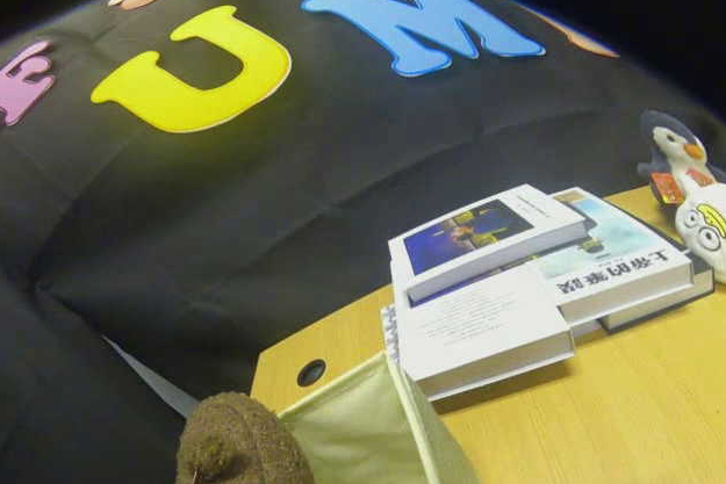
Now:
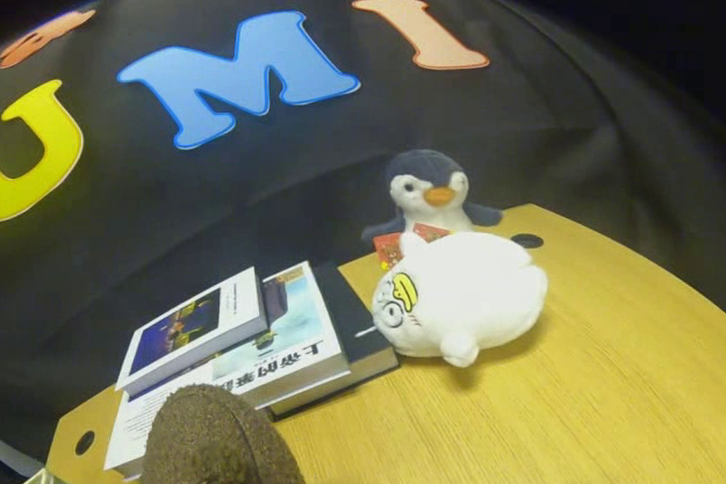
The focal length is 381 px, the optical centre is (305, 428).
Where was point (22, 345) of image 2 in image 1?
[218, 269]
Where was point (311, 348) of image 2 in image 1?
[658, 255]
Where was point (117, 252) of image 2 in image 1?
[347, 165]
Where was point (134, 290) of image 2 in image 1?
[365, 208]
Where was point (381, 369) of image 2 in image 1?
[703, 291]
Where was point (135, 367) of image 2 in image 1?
[418, 269]
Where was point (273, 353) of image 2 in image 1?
[613, 256]
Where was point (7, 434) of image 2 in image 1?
[188, 374]
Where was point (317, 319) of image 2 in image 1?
[641, 232]
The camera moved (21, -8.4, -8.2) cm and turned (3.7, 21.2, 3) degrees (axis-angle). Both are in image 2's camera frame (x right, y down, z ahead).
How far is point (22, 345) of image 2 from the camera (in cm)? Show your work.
Match in image 1: (218, 269)
Lens distortion: too large to triangulate
Depth by eye ≈ 65.2 cm
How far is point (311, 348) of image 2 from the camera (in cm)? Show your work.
Match in image 1: (658, 255)
Lens distortion: too large to triangulate
Depth by eye ≈ 39.3 cm
